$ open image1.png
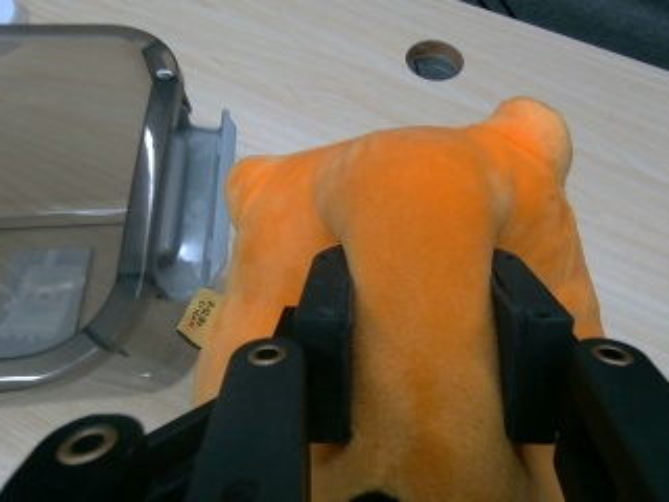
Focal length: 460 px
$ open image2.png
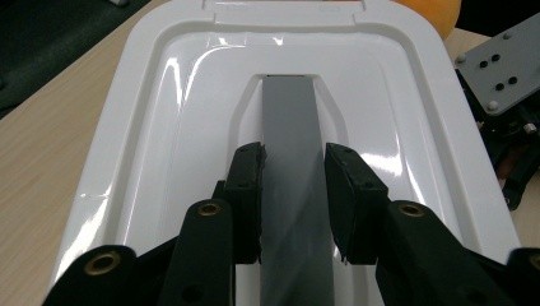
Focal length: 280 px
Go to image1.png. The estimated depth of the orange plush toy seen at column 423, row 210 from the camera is 3 in.
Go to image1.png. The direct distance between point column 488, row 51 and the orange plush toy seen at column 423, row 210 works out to 14 in.
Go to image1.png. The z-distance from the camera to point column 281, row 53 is 15 in.
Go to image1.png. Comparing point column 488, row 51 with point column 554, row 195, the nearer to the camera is point column 554, row 195.
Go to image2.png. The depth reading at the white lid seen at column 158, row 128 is 7 in.
